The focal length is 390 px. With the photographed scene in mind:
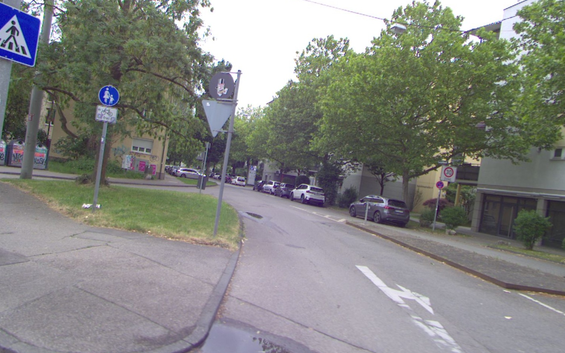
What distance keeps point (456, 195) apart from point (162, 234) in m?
27.4

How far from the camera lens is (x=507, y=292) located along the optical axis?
7.72 metres

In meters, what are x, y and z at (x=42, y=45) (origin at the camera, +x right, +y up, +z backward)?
(-3.13, 1.64, -4.97)

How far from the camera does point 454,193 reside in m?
35.8

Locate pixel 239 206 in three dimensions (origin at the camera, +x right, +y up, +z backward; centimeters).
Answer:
(-229, -154, -2053)

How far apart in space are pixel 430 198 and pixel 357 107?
22.5 m

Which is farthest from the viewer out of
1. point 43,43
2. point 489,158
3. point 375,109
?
point 489,158

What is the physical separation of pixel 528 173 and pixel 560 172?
195cm

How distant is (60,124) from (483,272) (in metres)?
34.0

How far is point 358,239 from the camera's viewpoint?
13386 mm

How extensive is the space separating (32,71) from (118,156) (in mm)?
31882

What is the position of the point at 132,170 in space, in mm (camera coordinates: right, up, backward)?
(-11678, 414, -29948)

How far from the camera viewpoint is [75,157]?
29.6 metres

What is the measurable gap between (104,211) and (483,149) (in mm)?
22252

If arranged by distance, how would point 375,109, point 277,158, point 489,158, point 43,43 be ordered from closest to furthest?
point 43,43 < point 375,109 < point 489,158 < point 277,158

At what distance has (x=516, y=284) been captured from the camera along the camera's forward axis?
8350 mm

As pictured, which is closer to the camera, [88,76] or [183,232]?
[183,232]

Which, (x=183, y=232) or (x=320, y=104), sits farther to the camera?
(x=320, y=104)

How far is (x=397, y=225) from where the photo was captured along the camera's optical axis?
899 inches

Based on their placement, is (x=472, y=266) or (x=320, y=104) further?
(x=320, y=104)

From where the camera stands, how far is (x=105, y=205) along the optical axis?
32.6ft

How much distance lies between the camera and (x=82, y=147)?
29.8 meters

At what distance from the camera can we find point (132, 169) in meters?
29.9
